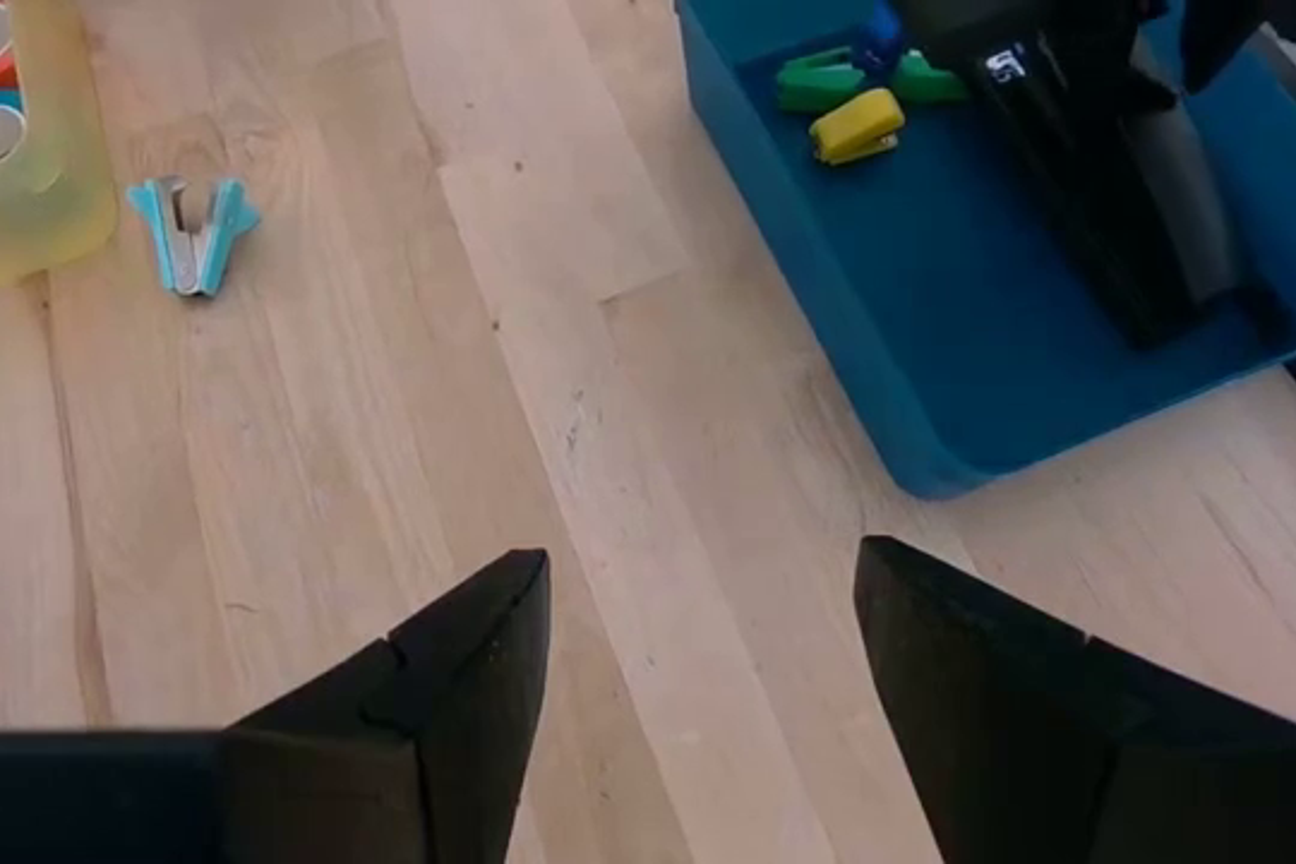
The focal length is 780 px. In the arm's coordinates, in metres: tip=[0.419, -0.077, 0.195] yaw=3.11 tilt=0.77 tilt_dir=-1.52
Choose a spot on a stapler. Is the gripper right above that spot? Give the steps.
Stapler: at (1090, 121)
Going straight down, the gripper lands at: (695, 691)
Offset right in the picture: about 0.169 m
Offset up in the picture: about 0.218 m
Picture right, in the arm's axes = (cos(yaw), sin(yaw)) = (cos(3.11), sin(3.11)) = (-1.000, 0.032)
Picture up, in the arm's axes = (-sin(yaw), cos(yaw)) = (-0.032, -1.000)
Move = offset right * picture right + offset up * picture up = 0.169 * (-1.000, 0.032) + 0.218 * (-0.032, -1.000) = (-0.176, -0.213) m
Goal = tip + move = (0.419, -0.077) + (-0.176, -0.213) = (0.243, -0.290) m
Distance to move = sqrt((-0.176)^2 + (-0.213)^2) = 0.276 m
Lined up (within 0.02 m)? 0.276 >= 0.02, so no
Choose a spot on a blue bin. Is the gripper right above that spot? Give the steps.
Blue bin: at (990, 368)
Going straight down, the gripper lands at: (695, 691)
Offset right in the picture: about 0.127 m
Offset up in the picture: about 0.129 m
Picture right, in the arm's axes = (cos(yaw), sin(yaw)) = (cos(3.11), sin(3.11)) = (-1.000, 0.032)
Picture up, in the arm's axes = (-sin(yaw), cos(yaw)) = (-0.032, -1.000)
Move = offset right * picture right + offset up * picture up = 0.127 * (-1.000, 0.032) + 0.129 * (-0.032, -1.000) = (-0.131, -0.125) m
Goal = tip + move = (0.419, -0.077) + (-0.131, -0.125) = (0.288, -0.202) m
Distance to move = sqrt((-0.131)^2 + (-0.125)^2) = 0.181 m
Lined up (within 0.02 m)? 0.181 >= 0.02, so no
